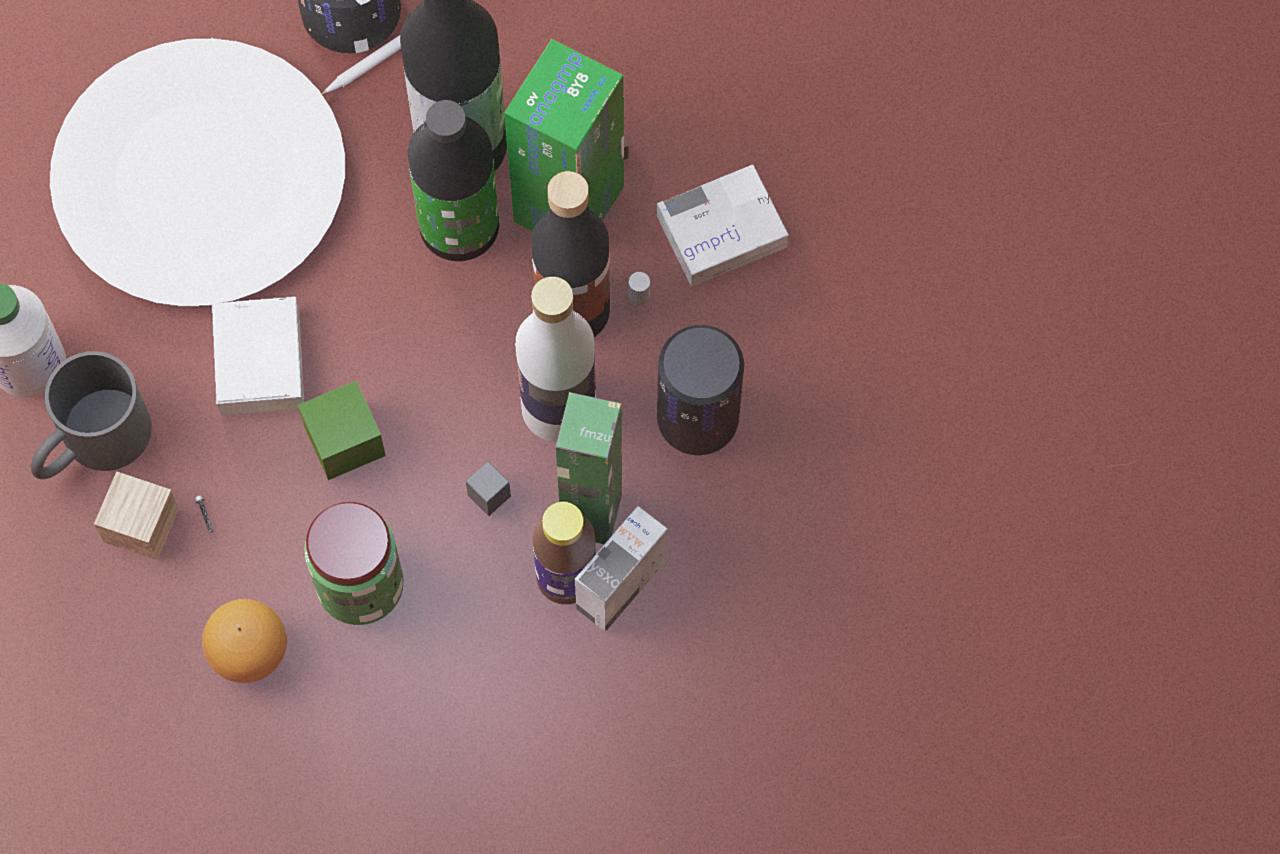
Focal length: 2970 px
**Estimate the camera's range to the box at column 565, row 132.**
225 cm

**Estimate the camera's range to the can at column 699, row 389.**
227 cm

**Estimate the camera's range to the spot at pixel column 370, row 207.**
245 cm

